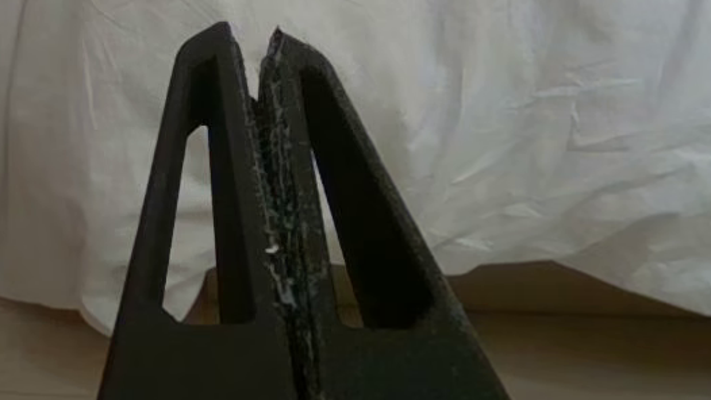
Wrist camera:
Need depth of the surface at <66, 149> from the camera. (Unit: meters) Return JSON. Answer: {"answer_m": 0.652}
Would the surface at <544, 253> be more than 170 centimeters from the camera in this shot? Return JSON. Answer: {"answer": false}
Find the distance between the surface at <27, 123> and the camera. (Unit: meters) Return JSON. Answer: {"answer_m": 0.673}
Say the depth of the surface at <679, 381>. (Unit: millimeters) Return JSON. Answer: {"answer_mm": 1005}
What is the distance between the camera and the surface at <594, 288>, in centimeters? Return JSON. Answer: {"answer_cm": 100.5}
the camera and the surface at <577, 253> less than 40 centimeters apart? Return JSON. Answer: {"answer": false}
